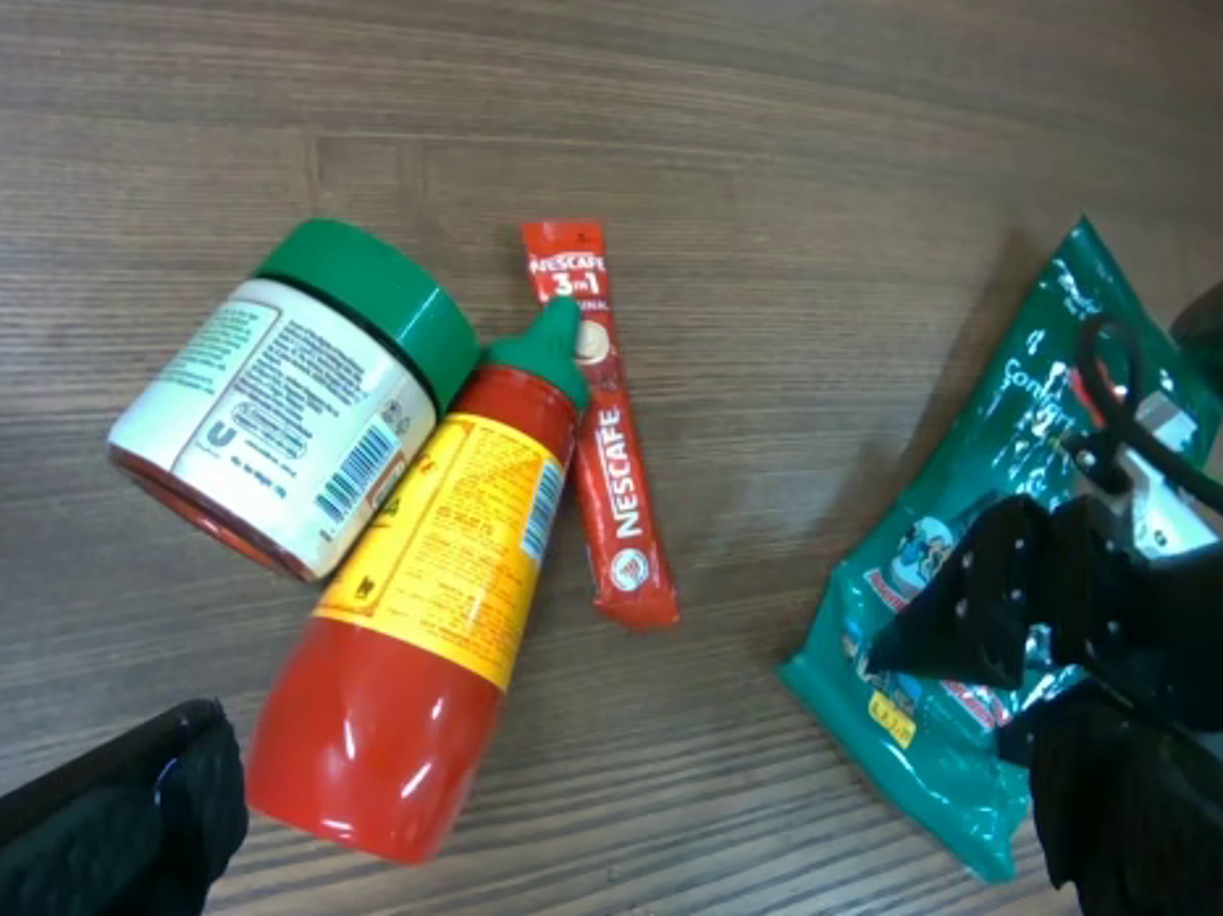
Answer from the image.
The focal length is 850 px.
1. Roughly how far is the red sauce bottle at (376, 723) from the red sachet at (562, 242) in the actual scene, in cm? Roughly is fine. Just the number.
18
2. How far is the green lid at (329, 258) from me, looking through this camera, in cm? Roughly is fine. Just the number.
23
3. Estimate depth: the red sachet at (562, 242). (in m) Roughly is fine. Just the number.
0.31
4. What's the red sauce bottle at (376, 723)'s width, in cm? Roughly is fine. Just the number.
5
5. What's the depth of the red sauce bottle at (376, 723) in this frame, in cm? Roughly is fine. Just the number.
21
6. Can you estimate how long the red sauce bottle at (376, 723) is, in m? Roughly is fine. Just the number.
0.18
